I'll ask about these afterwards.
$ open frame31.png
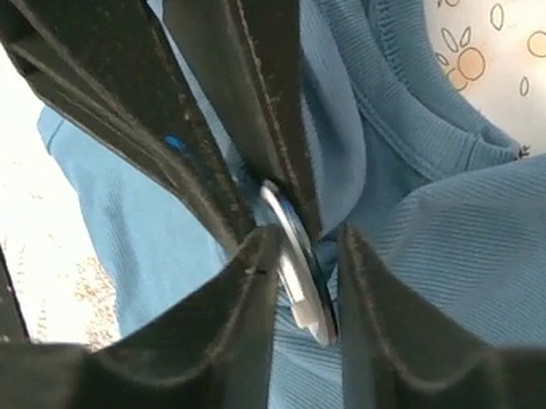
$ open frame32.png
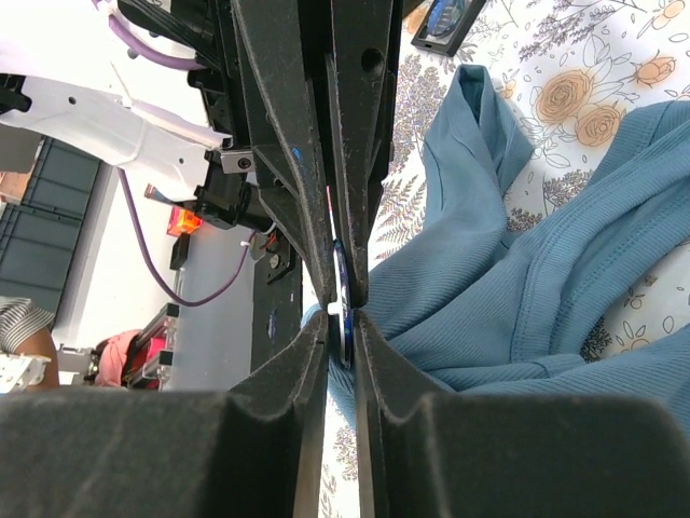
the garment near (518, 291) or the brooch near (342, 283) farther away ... the garment
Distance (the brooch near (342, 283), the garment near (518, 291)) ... 131 millimeters
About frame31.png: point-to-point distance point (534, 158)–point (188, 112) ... 111 millimeters
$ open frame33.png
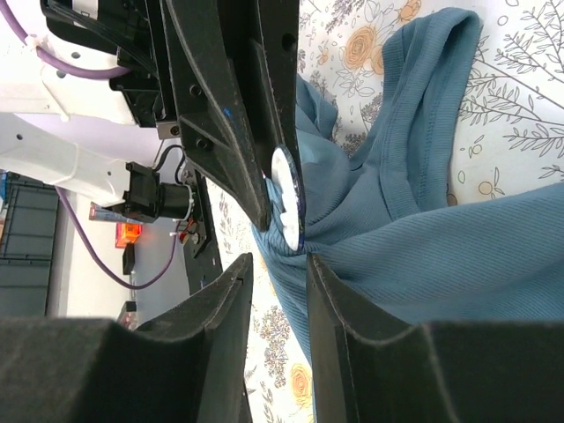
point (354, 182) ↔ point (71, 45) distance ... 243 millimeters
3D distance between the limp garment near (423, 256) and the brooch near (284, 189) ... 69 millimeters
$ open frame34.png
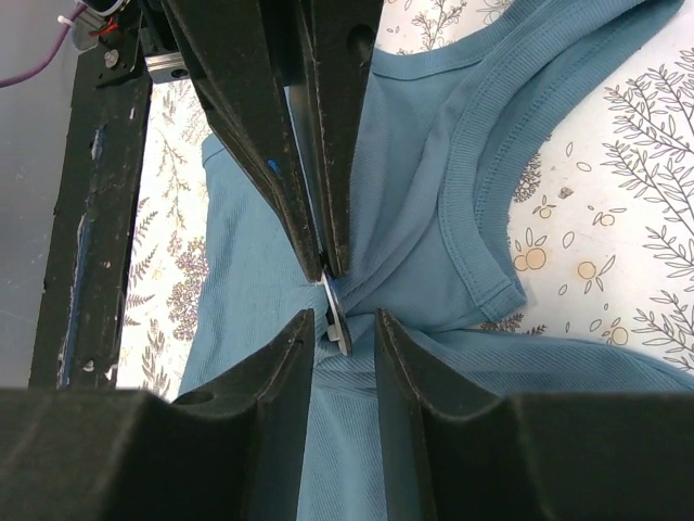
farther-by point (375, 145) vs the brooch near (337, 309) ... 89 millimeters
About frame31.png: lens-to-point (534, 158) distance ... 184 millimeters
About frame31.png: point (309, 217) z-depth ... 154 millimeters
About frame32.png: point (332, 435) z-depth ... 402 millimeters
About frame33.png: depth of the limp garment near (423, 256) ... 154 millimeters
